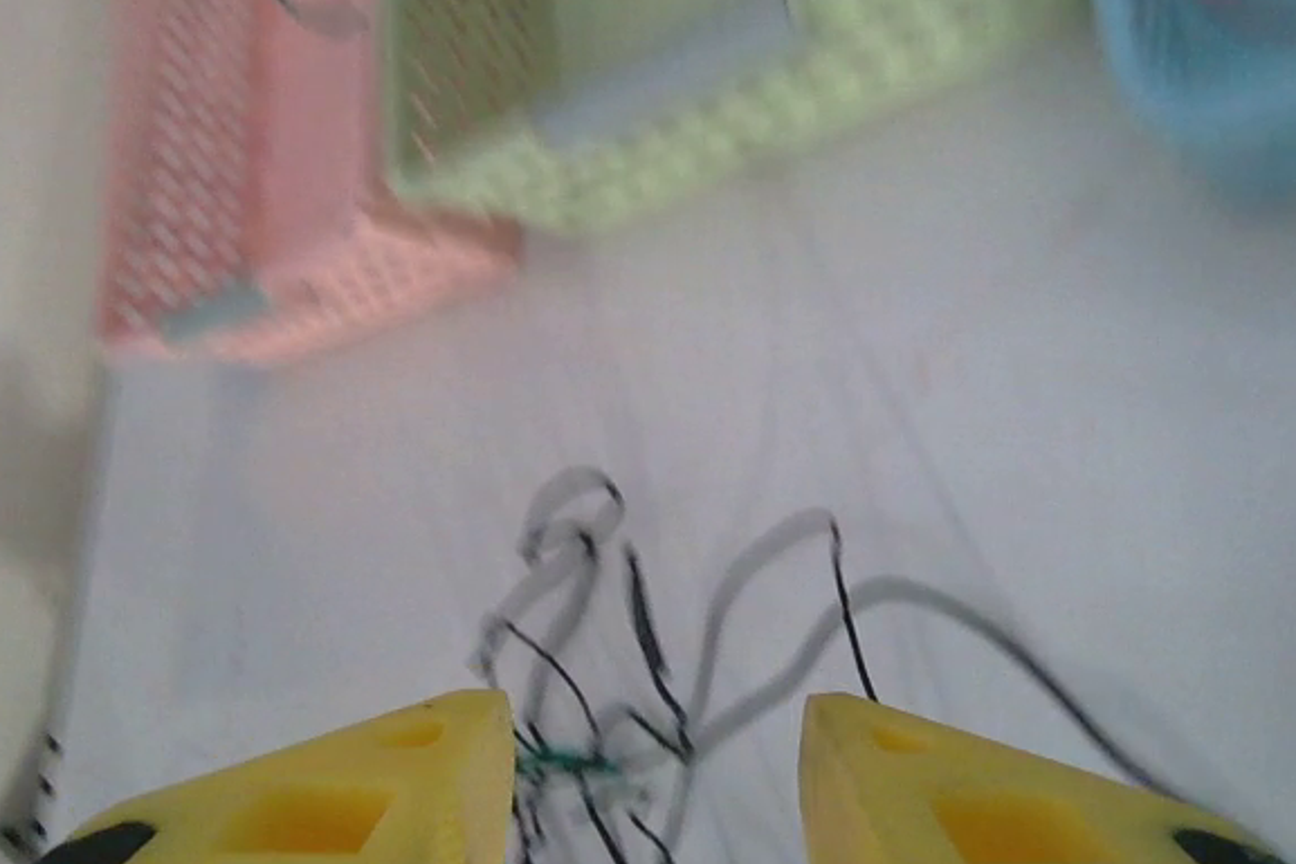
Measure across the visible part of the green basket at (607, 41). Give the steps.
Actual span ~ 19.4 cm
Opposite edges: (385, 56), (1005, 56)
Apparent span = 1005 - 385 = 620 px
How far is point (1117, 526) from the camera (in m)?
0.22
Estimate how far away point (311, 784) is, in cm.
7.1
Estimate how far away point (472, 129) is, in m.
0.31
